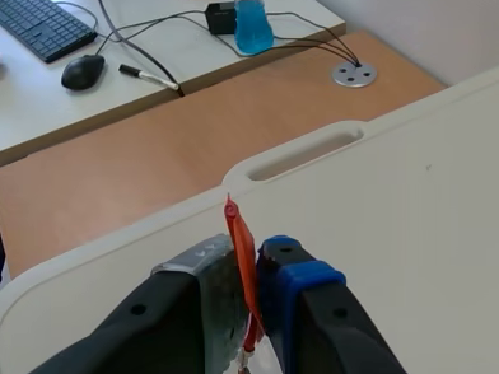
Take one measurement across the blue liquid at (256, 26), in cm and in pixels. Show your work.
Physical size ≈ 5.7 cm
Endpoints: (237, 26), (269, 26)
Size in pixels = 269 - 237 = 32 px
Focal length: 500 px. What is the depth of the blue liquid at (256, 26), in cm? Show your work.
Distance from the camera = focal length * physical size / size in pixels = 500 * 5.7 / 32 = 89.1 cm
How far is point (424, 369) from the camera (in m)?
0.281
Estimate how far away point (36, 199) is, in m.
0.721
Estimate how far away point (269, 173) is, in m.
0.413
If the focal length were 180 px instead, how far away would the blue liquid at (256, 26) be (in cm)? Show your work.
Distance from the camera = focal length * physical size / size in pixels = 180 * 5.7 / 32 = 32.1 cm
